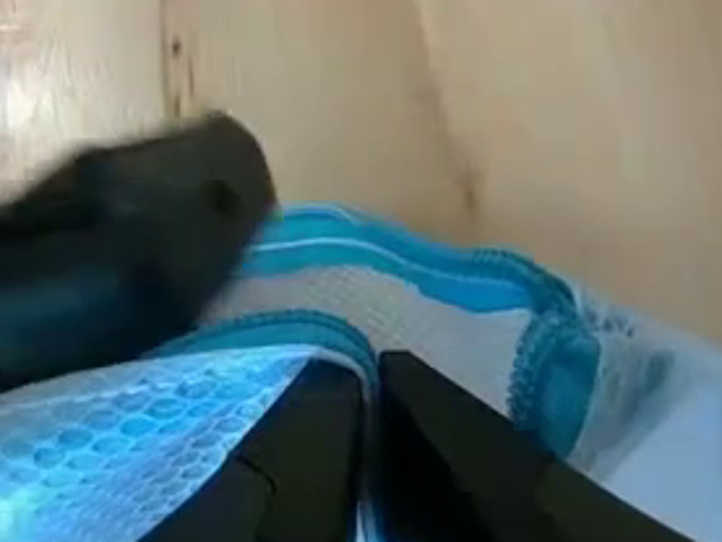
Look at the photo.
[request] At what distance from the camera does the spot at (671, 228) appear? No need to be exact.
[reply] About 0.18 m.
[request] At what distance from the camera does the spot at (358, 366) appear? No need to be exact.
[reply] About 0.10 m.
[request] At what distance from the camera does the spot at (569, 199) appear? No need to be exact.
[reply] About 0.20 m.
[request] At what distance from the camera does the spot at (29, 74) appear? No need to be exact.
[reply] About 0.32 m.
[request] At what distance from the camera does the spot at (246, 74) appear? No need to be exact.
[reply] About 0.26 m.
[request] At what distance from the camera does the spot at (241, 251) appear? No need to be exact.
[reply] About 0.13 m.
